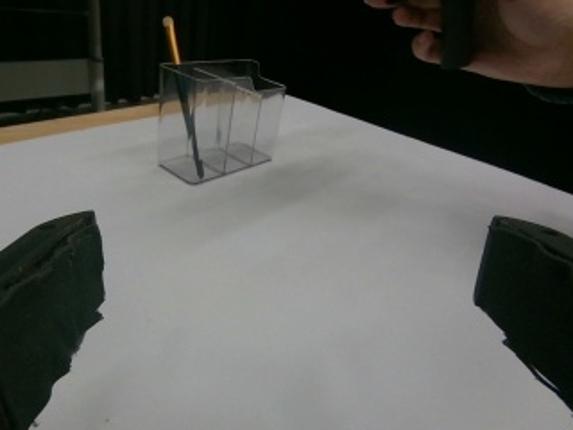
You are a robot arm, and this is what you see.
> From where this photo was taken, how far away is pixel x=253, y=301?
25.6 centimeters
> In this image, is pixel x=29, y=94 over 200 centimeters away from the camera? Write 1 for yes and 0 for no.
0
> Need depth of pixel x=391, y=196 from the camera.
44.3 centimeters
